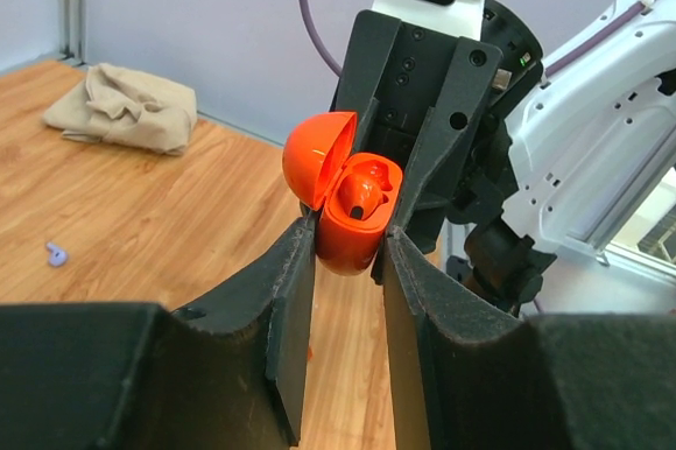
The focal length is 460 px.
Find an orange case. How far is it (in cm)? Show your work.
Location: (354, 188)
Edges: (318, 114), (375, 252)
Size in pixels = sqrt((375 - 318)^2 + (252 - 114)^2) = 149 px
Physical size: about 4.9 cm
Distance = focal length * physical size / size in pixels = 460 * 4.9 / 149 = 15.1 cm
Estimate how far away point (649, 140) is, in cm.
41.6
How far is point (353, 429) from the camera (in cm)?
40.7
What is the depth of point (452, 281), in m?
0.094
